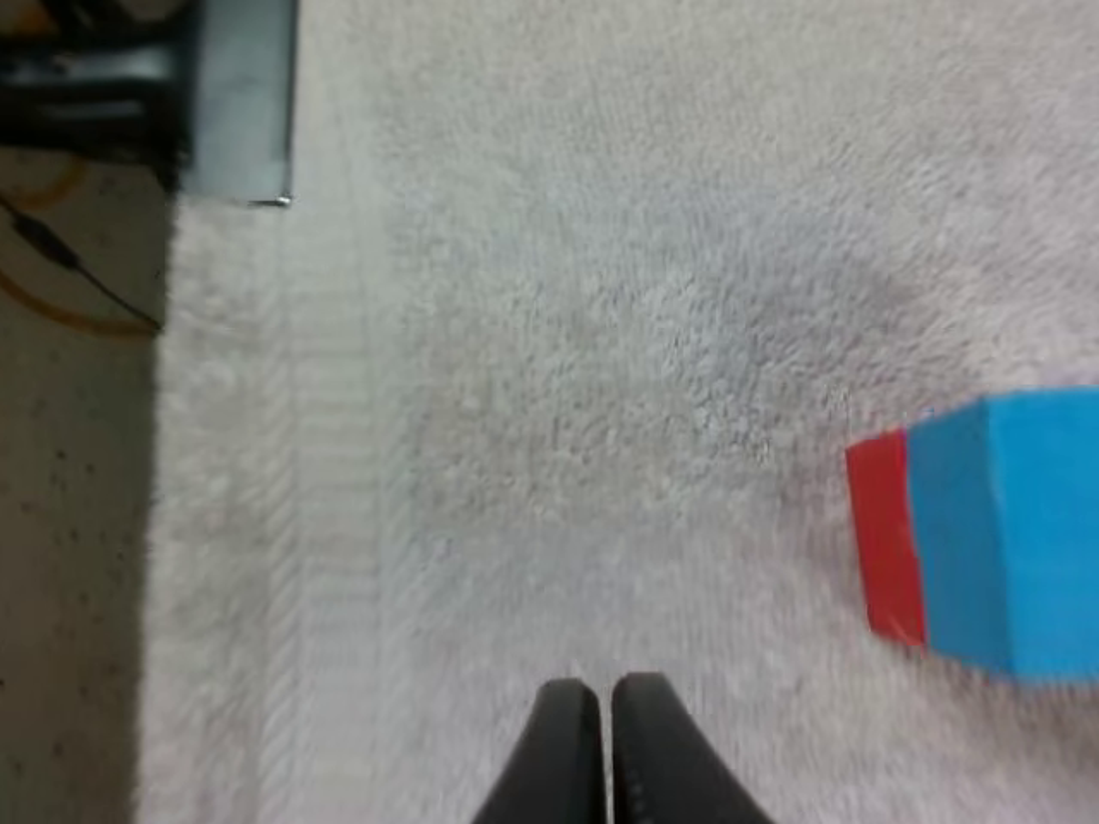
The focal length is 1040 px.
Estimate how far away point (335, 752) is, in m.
0.221
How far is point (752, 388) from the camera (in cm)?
22.9
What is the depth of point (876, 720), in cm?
21.8
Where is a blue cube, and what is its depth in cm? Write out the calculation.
Location: (1013, 534)
Edges: (1003, 397), (1003, 672)
Apparent span = 672 - 397 = 275 px
True span ≈ 3.9 cm
Distance = focal length × true span / apparent span = 1040 × 3.9 / 275 = 14.7 cm
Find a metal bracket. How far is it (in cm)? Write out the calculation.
Location: (234, 95)
Edges: (194, 98), (290, 102)
Apparent span = √((290 - 194)² + (102 - 98)²) = 96 px
True span ≈ 2.2 cm
Distance = focal length × true span / apparent span = 1040 × 2.2 / 96 = 23.8 cm
